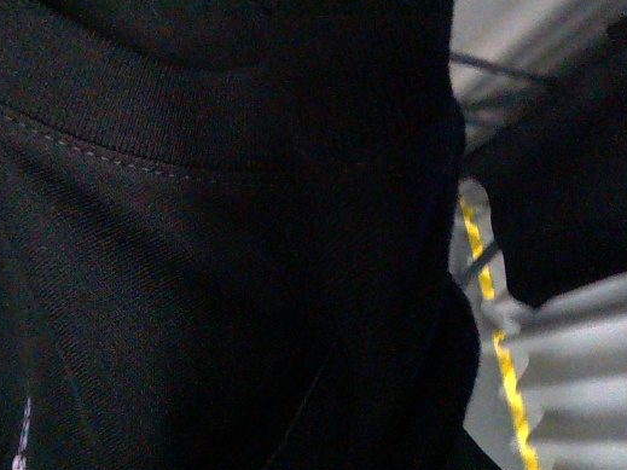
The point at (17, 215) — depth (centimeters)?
8.7
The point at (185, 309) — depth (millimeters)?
88
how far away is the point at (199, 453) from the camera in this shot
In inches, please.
3.8
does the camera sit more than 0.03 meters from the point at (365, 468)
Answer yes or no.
Yes
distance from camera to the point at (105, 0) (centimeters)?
8.2
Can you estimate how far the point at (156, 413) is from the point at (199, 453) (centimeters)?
1.3
